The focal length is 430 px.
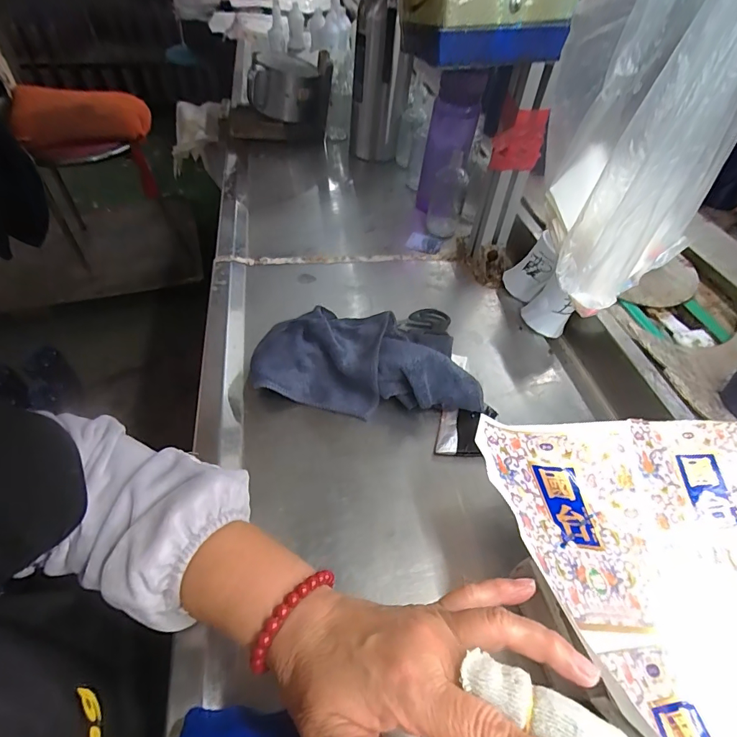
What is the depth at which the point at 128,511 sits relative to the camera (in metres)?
0.266

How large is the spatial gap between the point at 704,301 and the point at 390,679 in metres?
0.656

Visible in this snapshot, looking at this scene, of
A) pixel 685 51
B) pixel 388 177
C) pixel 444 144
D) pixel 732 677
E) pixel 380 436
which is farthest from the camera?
pixel 388 177

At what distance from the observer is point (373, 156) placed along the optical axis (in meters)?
0.904

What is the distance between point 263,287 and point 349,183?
1.535ft

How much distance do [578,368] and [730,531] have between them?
0.270 metres

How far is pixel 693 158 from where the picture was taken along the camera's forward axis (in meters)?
0.273

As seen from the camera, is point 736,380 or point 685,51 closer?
point 685,51

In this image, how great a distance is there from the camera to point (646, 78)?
10.92 inches

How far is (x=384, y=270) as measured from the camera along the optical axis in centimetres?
63.0

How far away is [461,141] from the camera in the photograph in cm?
69.2

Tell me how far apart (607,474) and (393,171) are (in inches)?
28.16

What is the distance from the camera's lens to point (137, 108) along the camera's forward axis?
53.89 inches

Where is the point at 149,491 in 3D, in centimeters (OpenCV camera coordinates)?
(-14.2, 7.9, 27.6)

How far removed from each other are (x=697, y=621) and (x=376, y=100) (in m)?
0.875

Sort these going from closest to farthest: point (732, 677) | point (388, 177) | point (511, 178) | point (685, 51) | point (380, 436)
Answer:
1. point (685, 51)
2. point (732, 677)
3. point (380, 436)
4. point (511, 178)
5. point (388, 177)

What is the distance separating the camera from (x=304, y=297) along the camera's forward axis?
588 millimetres

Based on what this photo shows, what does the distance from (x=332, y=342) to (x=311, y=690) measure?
0.304 m

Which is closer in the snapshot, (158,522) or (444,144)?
(158,522)

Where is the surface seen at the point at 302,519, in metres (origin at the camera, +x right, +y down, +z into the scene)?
(-0.057, 0.129, 0.364)

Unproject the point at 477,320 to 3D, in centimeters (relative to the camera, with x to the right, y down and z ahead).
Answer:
(14.7, -6.4, 57.6)

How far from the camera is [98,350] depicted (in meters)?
1.429

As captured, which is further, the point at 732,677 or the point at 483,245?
the point at 483,245
